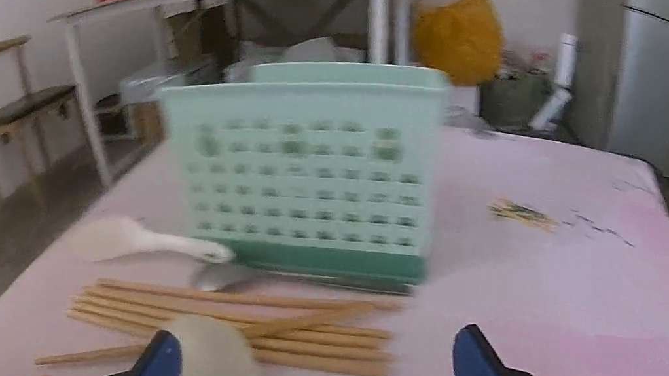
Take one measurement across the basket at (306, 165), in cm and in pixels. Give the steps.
Actual span ~ 15.2 cm
Opposite edges: (288, 270), (307, 63)
Span in the image = sqrt((307 - 288)**2 + (270 - 63)**2) = 208 px
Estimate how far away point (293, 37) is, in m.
1.774
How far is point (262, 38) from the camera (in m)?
1.866
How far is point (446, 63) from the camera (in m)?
1.472
